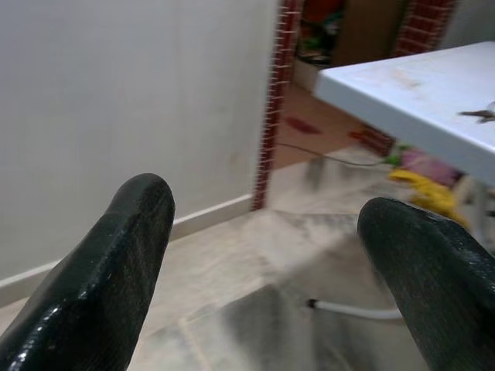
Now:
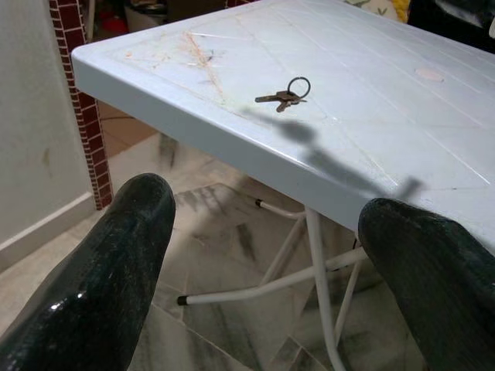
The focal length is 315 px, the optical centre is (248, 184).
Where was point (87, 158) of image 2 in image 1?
[260, 165]
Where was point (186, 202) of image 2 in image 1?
[324, 223]
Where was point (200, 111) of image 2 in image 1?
[419, 114]
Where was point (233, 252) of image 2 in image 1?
[364, 276]
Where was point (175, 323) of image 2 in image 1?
[303, 320]
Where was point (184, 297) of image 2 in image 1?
[314, 300]
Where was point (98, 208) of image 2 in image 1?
[253, 209]
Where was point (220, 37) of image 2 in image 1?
[420, 73]
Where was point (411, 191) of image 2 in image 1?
out of view
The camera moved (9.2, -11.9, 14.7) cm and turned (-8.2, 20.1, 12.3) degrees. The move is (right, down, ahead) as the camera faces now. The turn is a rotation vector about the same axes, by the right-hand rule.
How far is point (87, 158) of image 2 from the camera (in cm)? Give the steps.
Match in image 1: (260, 165)
Lens distortion: small
Corrected for the turn = (260, 165) rotated by (8.2, -20.1, -12.3) degrees = (136, 127)
Parallax in x = 136 - 87 = 49 px
Pixels from centre = 136 - 248 = -112 px
Depth = (focal length * move right - pixels from centre * move ahead) / parallax = (315 * 9.2 - (-112) * 14.7) / 49 = (2898 - (-1646.4)) / 49 = 4544.4 / 49 = 92.7 cm
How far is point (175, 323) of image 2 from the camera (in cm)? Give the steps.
Match in image 1: (303, 320)
Lens distortion: small
Corrected for the turn = (303, 320) rotated by (8.2, -20.1, -12.3) degrees = (214, 266)
Parallax in y = 266 - 323 = -57 px
Pixels from centre = 266 - 184 = 82 px
Depth = (focal length * move down - pixels from centre * move ahead) / parallax = (315 * (-11.9) - 82 * 14.7) / (-57) = (-3748.5 - 1205.4) / (-57) = -4953.9 / (-57) = 86.9 cm
